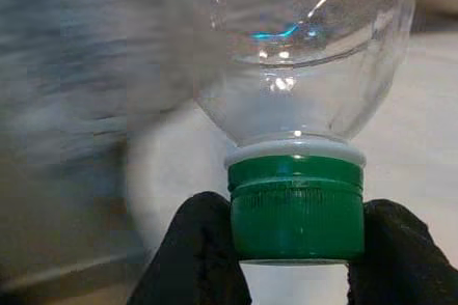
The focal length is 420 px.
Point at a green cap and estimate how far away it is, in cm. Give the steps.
Position in the image: (294, 209)
Opposite edges: (231, 207), (362, 207)
Apparent size = 362 - 231 = 131 px
True size ≈ 2.5 cm
Depth = focal length · true size / apparent size = 420 · 2.5 / 131 = 8.0 cm
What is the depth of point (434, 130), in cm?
26.6
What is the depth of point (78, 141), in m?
0.284
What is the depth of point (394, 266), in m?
0.071
